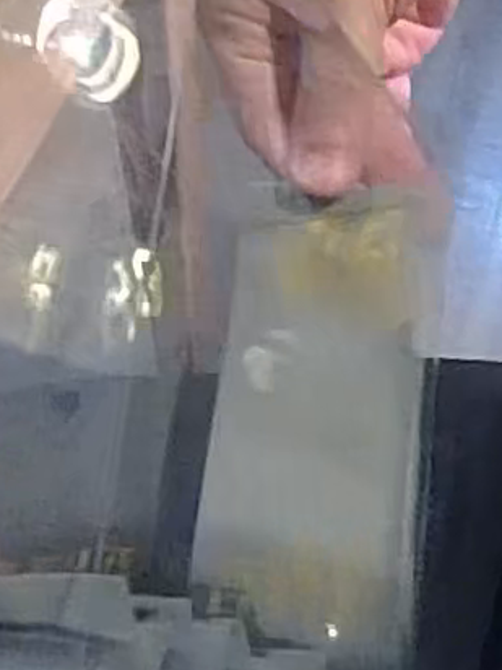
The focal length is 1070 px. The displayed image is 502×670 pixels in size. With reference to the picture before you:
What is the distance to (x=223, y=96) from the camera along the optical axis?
1.040 feet

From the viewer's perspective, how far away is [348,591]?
10.74 inches

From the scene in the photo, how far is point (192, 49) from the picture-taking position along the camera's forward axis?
31.6 cm

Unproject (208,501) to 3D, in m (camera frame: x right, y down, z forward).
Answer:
(-0.011, 0.042, 0.281)

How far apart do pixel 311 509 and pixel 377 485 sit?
18 mm

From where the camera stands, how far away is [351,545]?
274 millimetres

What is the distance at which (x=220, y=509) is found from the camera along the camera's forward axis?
280 mm

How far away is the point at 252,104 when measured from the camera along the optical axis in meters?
0.313

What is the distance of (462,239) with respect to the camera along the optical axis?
1.267m

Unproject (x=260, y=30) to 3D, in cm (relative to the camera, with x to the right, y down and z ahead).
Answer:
(0.3, -8.9, 30.6)

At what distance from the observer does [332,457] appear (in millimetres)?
283

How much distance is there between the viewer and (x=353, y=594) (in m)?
0.272

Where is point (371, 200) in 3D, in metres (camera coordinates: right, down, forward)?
(0.034, -0.038, 0.300)

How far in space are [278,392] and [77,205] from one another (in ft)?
0.571
